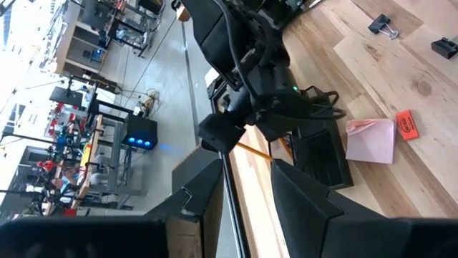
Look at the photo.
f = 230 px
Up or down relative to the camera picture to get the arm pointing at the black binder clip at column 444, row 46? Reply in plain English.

Up, in the camera frame.

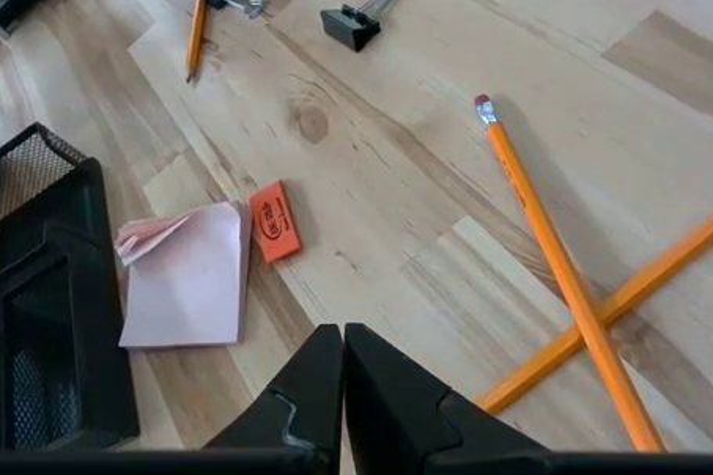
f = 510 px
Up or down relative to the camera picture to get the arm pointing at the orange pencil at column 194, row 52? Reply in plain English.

Up, in the camera frame.

